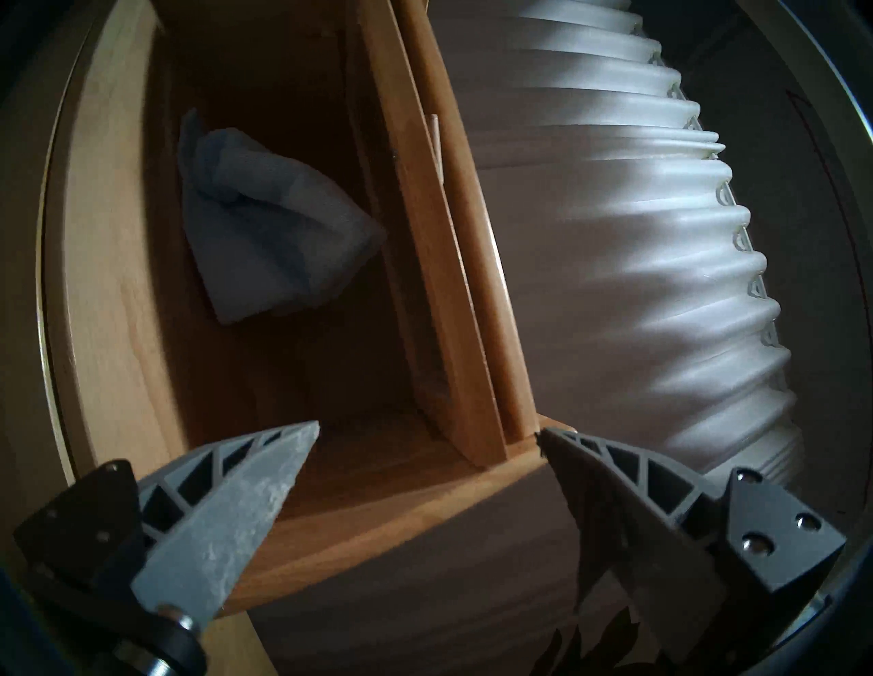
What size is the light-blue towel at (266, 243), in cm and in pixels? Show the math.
Real size ~ 15.7 cm
Edges: (178, 163), (329, 300)
Size in the image = sqrt((329 - 178)**2 + (300 - 163)**2) = 204 px
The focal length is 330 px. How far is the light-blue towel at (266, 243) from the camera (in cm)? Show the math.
Depth = focal length * real size / size in the image = 330 * 15.7 / 204 = 25.4 cm
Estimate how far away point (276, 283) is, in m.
0.251
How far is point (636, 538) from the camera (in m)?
0.063
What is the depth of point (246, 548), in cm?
7.1
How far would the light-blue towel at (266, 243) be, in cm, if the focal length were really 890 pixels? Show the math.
Depth = focal length * real size / size in the image = 890 * 15.7 / 204 = 68.5 cm
